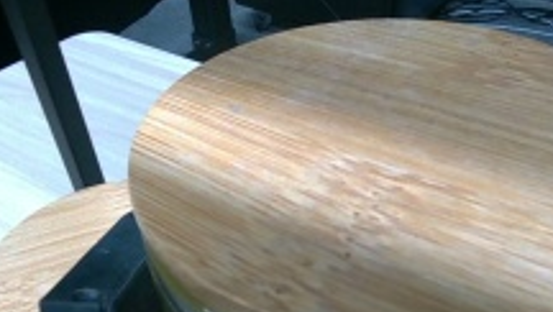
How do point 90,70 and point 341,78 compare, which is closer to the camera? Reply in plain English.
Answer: Of point 90,70 and point 341,78, the lower depth value goes to point 341,78.
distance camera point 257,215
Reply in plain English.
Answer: Point 257,215 is at a depth of 59 mm.
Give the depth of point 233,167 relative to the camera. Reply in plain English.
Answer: The z-distance from the camera to point 233,167 is 65 mm.
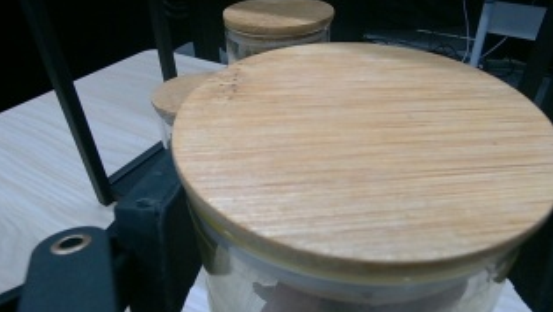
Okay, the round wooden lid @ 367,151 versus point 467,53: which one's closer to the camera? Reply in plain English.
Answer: Between the round wooden lid @ 367,151 and point 467,53, the one more in the foreground is the round wooden lid @ 367,151.
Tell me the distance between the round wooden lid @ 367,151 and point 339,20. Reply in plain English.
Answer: A string stretched from the round wooden lid @ 367,151 to point 339,20 would measure 1893 mm.
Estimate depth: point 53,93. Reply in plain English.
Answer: In camera coordinates, point 53,93 has a depth of 521 mm.
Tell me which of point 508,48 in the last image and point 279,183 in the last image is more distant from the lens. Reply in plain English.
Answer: Measured from the camera, the farther of point 508,48 in the last image and point 279,183 in the last image is point 508,48 in the last image.
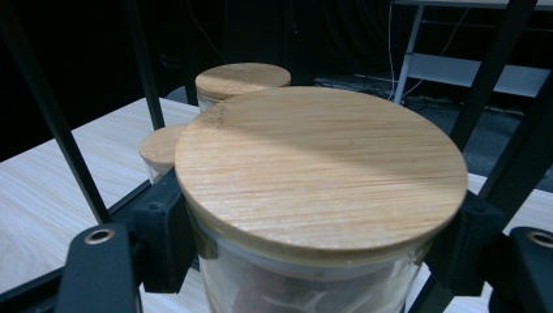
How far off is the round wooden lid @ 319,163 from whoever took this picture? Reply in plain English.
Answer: The z-distance from the camera to the round wooden lid @ 319,163 is 68 mm.
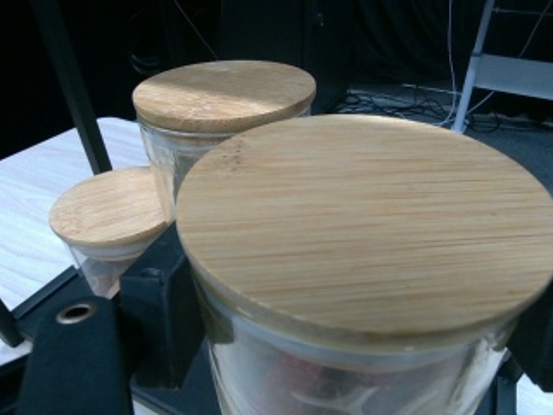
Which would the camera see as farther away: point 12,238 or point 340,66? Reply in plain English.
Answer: Checking point 12,238 against point 340,66, the farther from the camera turns out to be point 340,66.
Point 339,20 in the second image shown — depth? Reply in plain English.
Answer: Point 339,20 in the second image shown appears at a camera distance of 1813 mm.
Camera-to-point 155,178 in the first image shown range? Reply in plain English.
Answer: The picture puts point 155,178 in the first image shown at a depth of 64 mm.
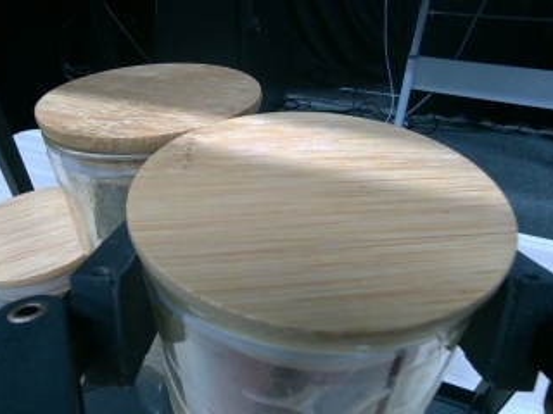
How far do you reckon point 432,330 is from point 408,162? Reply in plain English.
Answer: The straight-line distance between point 432,330 and point 408,162 is 42 mm.
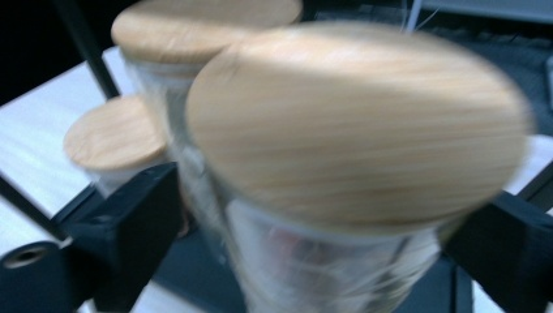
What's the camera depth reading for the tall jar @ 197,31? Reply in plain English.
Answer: The tall jar @ 197,31 lies at roughly 88 mm from the camera.
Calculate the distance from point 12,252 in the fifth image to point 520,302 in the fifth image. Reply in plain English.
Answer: distance from point 12,252 in the fifth image to point 520,302 in the fifth image is roughly 170 mm
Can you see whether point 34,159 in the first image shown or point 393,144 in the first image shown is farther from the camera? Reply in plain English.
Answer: Between point 34,159 in the first image shown and point 393,144 in the first image shown, the one lying at greater depth is point 34,159 in the first image shown.
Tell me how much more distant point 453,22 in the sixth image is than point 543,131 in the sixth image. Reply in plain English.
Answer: The depth gap between point 543,131 in the sixth image and the farther point 453,22 in the sixth image is 573 mm.
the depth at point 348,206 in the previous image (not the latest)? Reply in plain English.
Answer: Relative to the camera, point 348,206 in the previous image (not the latest) sits at a depth of 72 mm.
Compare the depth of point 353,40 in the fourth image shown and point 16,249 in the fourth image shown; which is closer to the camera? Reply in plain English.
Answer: Between point 353,40 in the fourth image shown and point 16,249 in the fourth image shown, the one closer to the camera is point 16,249 in the fourth image shown.
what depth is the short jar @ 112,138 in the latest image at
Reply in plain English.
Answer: The picture puts the short jar @ 112,138 in the latest image at a depth of 154 mm.
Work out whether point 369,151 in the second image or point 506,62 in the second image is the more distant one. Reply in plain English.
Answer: Between point 369,151 in the second image and point 506,62 in the second image, the greater distance from the camera belongs to point 506,62 in the second image.
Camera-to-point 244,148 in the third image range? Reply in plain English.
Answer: The scene depth at point 244,148 in the third image is 73 mm.
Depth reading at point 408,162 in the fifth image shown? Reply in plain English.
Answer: Point 408,162 in the fifth image shown has a depth from the camera of 86 mm.
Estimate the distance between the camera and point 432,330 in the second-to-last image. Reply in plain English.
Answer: The camera sees point 432,330 in the second-to-last image at a depth of 55 mm.
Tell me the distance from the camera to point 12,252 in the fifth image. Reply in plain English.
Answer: Seen from the camera, point 12,252 in the fifth image lies at a depth of 147 mm.
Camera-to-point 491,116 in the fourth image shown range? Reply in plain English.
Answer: The range from the camera to point 491,116 in the fourth image shown is 1862 mm.
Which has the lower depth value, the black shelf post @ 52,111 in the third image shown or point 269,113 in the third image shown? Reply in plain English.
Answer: Of the two, the black shelf post @ 52,111 in the third image shown and point 269,113 in the third image shown, the one nearest the camera is point 269,113 in the third image shown.
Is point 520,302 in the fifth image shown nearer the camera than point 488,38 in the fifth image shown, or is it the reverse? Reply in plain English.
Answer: Comparing point 520,302 in the fifth image shown and point 488,38 in the fifth image shown, the smaller distance from the camera belongs to point 520,302 in the fifth image shown.
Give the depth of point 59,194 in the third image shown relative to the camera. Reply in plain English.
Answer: The picture puts point 59,194 in the third image shown at a depth of 347 mm.
